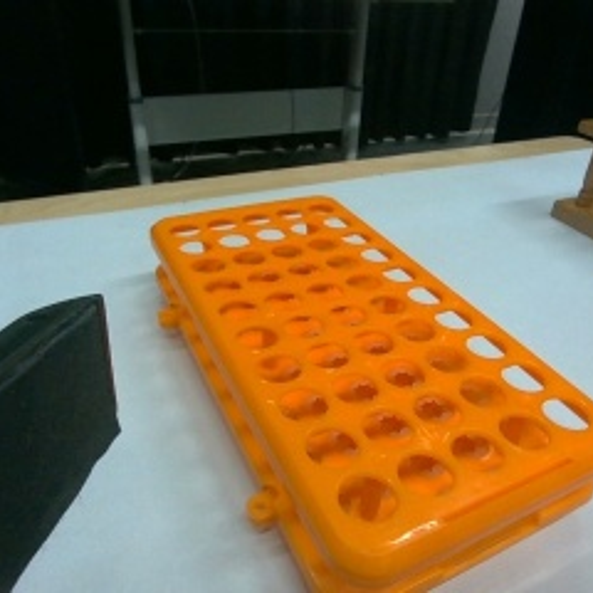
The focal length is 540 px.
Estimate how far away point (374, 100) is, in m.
2.47
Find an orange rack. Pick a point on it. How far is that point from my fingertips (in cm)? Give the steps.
Where the fingertips would meet: pixel (367, 333), depth ≈ 11.4 cm
Orange rack: pixel (423, 443), depth ≈ 18.8 cm
Ahead = object depth - fingertip depth = 18.8 - 11.4 = 7.4 cm
Right of the fingertips ≈ 2.6 cm
Down from the fingertips ≈ 4.4 cm
Total distance = √(ahead² + right² + down²) = √(7.4² + 2.6² + 4.4²) = 9.0 cm
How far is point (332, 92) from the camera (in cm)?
191.7
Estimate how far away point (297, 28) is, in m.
2.00
